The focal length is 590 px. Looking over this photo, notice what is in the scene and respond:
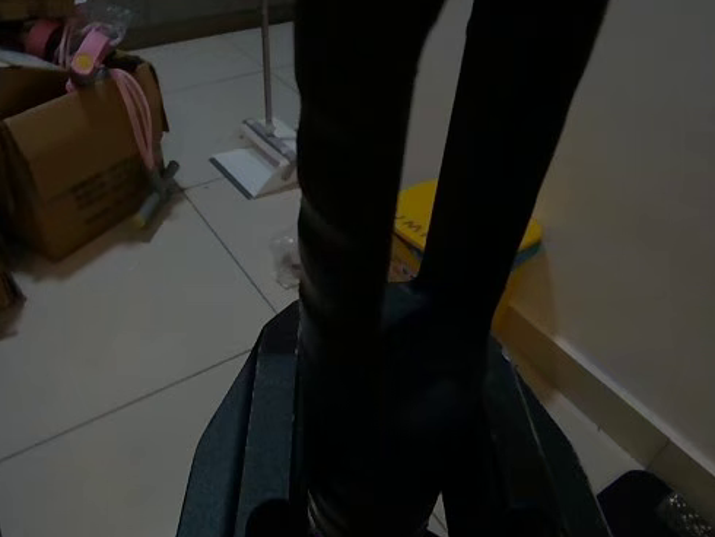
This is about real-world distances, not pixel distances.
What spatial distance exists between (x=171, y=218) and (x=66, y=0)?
481mm

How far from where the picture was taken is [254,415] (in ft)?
0.24

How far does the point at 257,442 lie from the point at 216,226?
123.5 cm

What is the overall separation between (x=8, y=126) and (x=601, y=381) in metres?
1.06

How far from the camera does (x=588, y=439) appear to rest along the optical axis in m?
0.96

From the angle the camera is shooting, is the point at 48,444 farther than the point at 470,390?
Yes

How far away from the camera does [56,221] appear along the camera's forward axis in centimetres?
109.4

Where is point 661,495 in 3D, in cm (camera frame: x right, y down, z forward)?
(44.2, 33.0, 88.0)

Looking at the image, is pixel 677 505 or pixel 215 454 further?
pixel 677 505

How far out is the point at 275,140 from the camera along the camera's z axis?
138.4 cm

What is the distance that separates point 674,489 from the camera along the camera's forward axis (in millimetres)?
889

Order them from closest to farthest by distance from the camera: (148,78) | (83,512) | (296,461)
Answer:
(296,461)
(83,512)
(148,78)

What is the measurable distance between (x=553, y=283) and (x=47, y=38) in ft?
3.45

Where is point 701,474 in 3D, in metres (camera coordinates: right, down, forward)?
(0.481, 0.289, 0.848)

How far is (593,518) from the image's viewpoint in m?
0.07

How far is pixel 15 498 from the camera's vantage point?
32.21 inches

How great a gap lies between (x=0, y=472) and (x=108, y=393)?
0.18m

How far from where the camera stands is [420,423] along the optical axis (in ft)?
0.23

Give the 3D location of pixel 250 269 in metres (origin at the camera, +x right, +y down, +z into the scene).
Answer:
(-0.219, 0.000, 1.179)

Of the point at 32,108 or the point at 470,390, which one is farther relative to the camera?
the point at 32,108

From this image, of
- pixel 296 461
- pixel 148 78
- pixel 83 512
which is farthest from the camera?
pixel 148 78

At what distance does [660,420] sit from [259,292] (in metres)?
0.71

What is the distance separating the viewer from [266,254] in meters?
1.21
